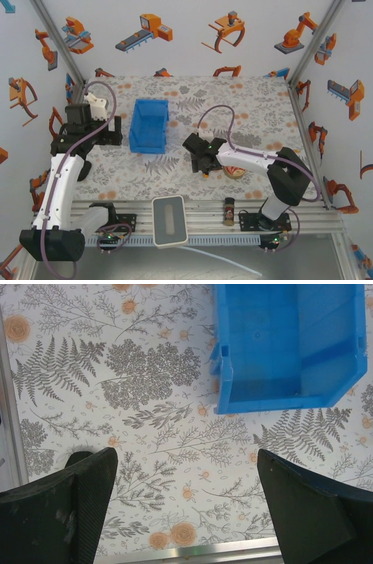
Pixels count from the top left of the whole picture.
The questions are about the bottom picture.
[INFO] TCP lateral offset to the bin near x=280, y=336: 14.1 cm right
[INFO] end effector approach distance the bin near x=280, y=336: 24.3 cm
